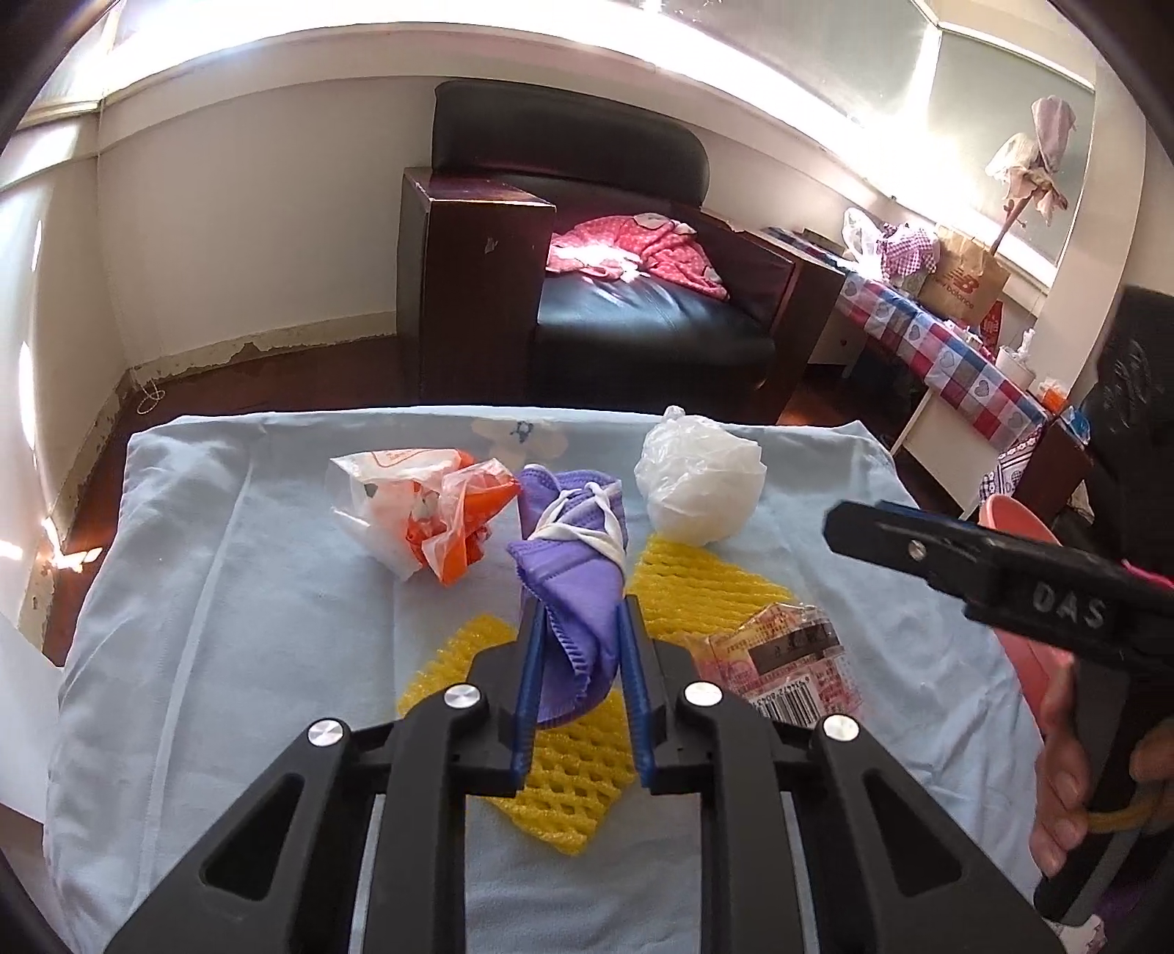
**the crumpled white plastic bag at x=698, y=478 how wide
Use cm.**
Around 6.1 cm

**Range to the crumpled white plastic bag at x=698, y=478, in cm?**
Around 19.6 cm

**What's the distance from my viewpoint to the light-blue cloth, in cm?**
Around 14.8 cm

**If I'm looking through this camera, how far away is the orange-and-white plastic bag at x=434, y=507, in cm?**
Around 15.9 cm

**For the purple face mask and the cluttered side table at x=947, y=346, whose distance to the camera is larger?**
The cluttered side table

